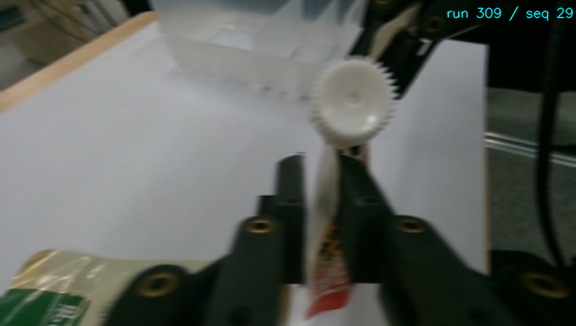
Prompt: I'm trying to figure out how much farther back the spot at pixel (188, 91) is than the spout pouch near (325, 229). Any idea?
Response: Around 25.1 centimeters

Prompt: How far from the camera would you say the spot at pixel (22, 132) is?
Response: Around 31.1 centimeters

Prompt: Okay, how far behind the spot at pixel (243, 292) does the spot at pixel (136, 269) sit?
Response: Around 15.5 centimeters

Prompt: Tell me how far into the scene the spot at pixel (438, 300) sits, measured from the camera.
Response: Around 4.9 centimeters

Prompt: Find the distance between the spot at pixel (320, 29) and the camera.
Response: Around 35.6 centimeters

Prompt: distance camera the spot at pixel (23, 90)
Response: Around 39.7 centimeters

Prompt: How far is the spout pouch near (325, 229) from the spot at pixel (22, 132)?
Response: Around 36.8 centimeters

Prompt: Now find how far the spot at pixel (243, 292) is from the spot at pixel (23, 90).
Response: Around 50.7 centimeters

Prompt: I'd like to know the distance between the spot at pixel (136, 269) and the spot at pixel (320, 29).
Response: Around 31.6 centimeters

